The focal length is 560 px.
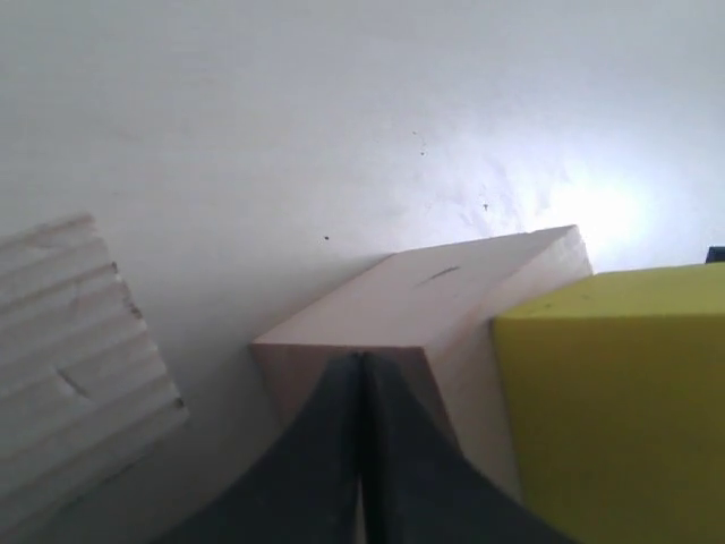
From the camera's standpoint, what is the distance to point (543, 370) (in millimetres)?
125

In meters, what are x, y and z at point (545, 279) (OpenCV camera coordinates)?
(0.052, 0.009, 0.157)

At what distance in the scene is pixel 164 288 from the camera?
0.167 m

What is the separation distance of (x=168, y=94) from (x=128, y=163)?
2.7cm

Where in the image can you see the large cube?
[431, 300]

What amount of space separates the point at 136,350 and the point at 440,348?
6.4cm

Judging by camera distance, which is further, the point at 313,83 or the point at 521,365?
the point at 313,83

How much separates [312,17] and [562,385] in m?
0.165

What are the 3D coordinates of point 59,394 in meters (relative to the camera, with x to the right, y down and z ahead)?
(-0.054, 0.027, 0.101)

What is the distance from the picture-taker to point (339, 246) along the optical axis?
8.37 inches

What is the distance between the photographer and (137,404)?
0.361 ft

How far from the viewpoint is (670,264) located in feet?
1.375

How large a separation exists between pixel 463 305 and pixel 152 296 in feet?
0.296

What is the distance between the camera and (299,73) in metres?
0.210

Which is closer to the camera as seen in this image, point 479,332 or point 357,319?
point 479,332

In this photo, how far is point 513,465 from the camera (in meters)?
0.136

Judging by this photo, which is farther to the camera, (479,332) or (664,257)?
(664,257)

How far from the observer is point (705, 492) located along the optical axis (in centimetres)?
10.4
